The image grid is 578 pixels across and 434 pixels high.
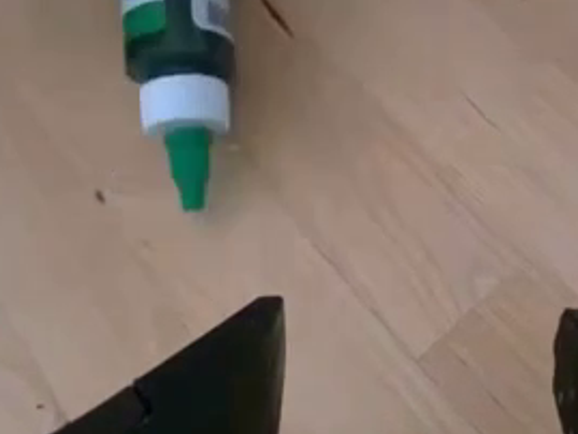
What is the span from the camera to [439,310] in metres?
0.203

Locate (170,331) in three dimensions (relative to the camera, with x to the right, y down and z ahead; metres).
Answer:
(-0.037, 0.037, 0.228)

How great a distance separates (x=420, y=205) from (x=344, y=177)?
0.027 m

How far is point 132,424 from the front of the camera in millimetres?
67

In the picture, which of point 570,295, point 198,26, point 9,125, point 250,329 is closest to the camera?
point 250,329

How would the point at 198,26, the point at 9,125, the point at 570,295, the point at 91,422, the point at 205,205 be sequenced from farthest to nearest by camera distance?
the point at 9,125 > the point at 205,205 > the point at 198,26 > the point at 570,295 > the point at 91,422

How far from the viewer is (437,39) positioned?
0.228 metres

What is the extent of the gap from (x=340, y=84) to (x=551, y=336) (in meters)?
0.106

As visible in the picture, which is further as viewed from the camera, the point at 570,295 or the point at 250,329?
the point at 570,295

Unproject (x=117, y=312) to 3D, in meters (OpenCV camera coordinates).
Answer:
(-0.056, 0.031, 0.237)

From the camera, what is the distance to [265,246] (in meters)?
0.227

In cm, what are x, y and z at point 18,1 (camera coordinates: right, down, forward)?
(-10.8, -8.7, 29.0)

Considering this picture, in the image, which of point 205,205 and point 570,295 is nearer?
point 570,295

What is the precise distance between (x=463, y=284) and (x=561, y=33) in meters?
0.088

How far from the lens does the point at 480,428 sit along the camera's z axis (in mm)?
190

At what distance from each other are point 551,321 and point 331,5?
0.131 metres

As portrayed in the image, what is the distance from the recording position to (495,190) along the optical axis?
208 millimetres

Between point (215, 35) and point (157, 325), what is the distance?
3.70 inches

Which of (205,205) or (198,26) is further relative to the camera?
(205,205)

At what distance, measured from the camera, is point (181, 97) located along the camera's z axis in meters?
0.212

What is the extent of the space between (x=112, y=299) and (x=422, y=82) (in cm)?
12.5

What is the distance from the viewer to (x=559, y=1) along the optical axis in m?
0.218

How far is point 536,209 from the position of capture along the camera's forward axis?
20.2cm
